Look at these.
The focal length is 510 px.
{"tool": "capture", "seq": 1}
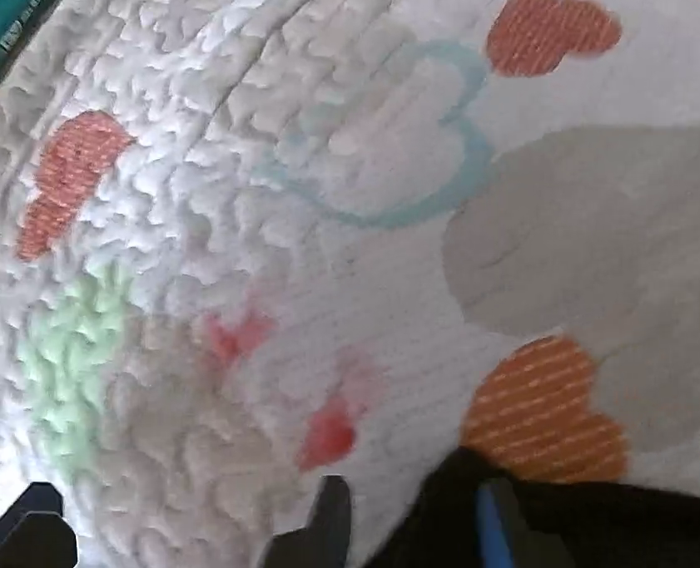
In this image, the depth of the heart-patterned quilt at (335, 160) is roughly 20.1 cm.
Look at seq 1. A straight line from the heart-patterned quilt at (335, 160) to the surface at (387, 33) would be 7.3 cm long.
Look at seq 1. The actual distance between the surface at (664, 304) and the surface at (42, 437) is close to 26.8 cm.
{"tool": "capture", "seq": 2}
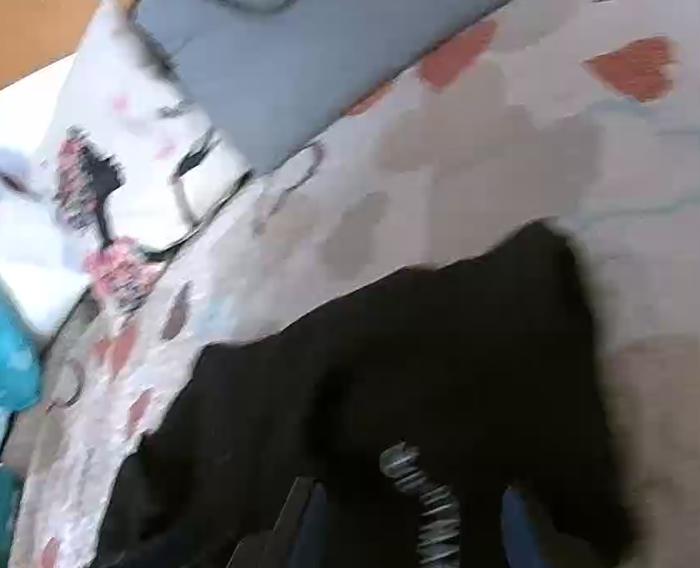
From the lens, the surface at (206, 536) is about 23.9 cm away.
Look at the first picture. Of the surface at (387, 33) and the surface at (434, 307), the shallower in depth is the surface at (434, 307).
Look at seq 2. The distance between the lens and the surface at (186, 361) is 47.3 cm.
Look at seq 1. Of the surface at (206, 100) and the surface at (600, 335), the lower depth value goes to the surface at (600, 335).
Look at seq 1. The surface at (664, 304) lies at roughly 14.0 cm from the camera.
